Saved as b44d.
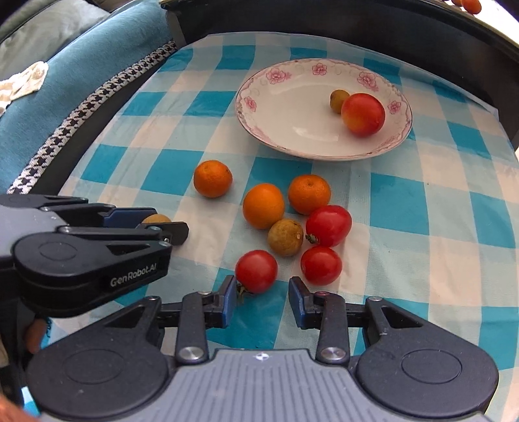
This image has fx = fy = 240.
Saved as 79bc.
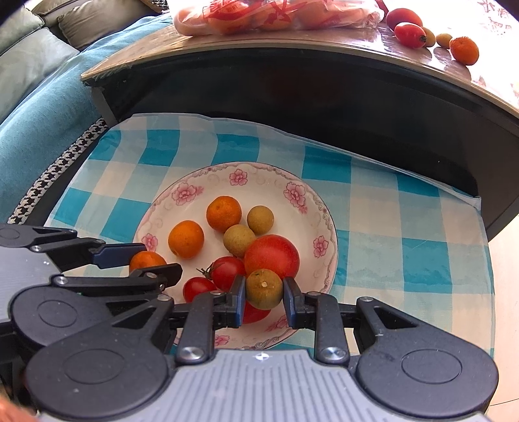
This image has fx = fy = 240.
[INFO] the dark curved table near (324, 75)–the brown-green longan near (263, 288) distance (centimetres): 19.2
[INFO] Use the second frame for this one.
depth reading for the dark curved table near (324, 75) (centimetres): 18.8
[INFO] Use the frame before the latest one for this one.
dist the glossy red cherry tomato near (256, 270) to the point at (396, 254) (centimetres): 11.2
